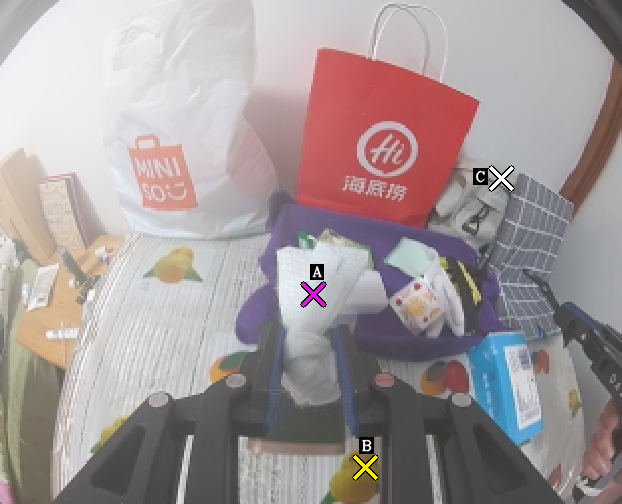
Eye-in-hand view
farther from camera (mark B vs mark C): mark C
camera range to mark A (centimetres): 12.9
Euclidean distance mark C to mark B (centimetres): 46.7
